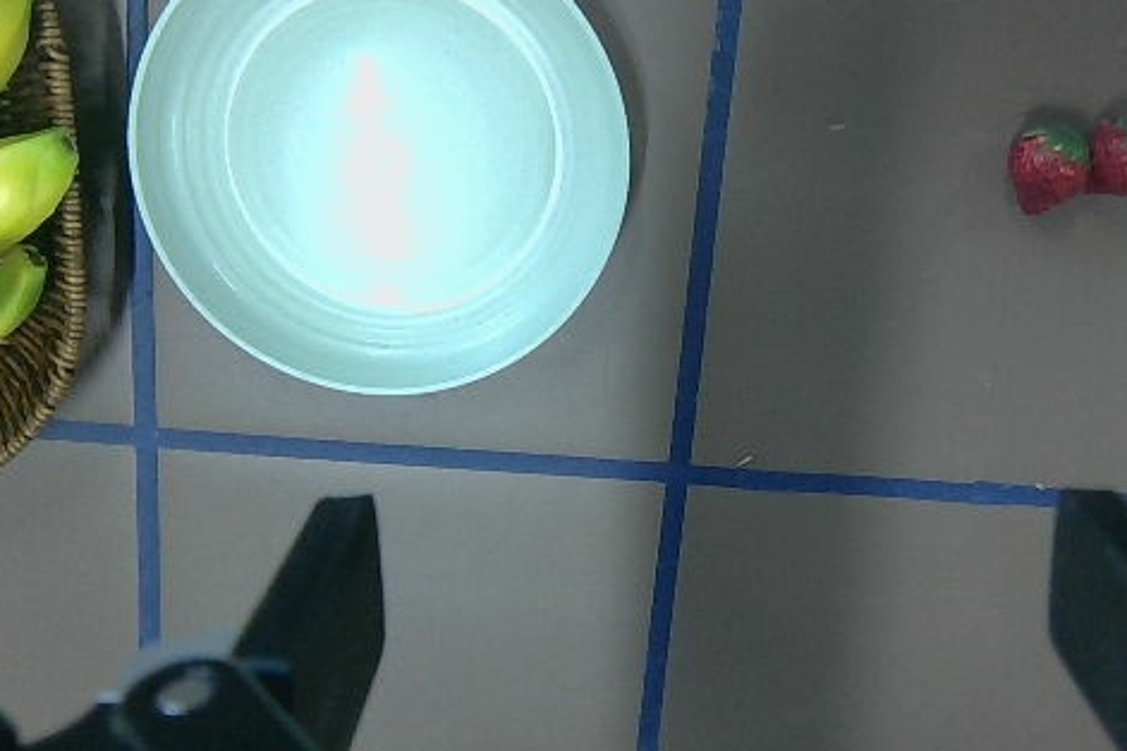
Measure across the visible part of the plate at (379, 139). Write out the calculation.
Actual span ≈ 19.6 cm
Edges: (130, 148), (628, 148)
Span in pixels = 628 - 130 = 498 px
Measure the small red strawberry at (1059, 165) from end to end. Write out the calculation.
Actual span ≈ 3.1 cm
Edges: (1010, 174), (1090, 161)
Span in pixels = √((1090 - 1010)² + (174 - 161)²) = 81 px
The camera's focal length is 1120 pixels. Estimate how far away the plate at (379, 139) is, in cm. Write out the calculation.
Depth = focal length × actual span / span in pixels = 1120 × 19.6 / 498 = 44.1 cm
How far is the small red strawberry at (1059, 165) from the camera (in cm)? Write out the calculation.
Depth = focal length × actual span / span in pixels = 1120 × 3.1 / 81 = 42.9 cm
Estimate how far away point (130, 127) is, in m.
0.435
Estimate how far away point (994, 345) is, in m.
0.496
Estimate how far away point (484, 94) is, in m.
0.454
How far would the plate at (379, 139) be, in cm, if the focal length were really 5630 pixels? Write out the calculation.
Depth = focal length × actual span / span in pixels = 5630 × 19.6 / 498 = 221.6 cm
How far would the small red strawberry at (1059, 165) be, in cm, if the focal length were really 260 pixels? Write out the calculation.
Depth = focal length × actual span / span in pixels = 260 × 3.1 / 81 = 10.0 cm
